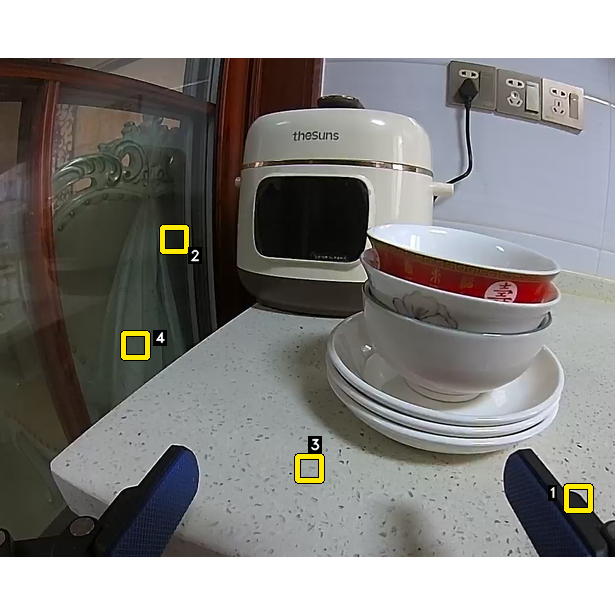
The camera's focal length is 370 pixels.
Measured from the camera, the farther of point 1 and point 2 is point 2.
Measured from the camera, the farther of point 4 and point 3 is point 4.
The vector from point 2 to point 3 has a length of 495 mm.
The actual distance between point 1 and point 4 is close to 580 mm.
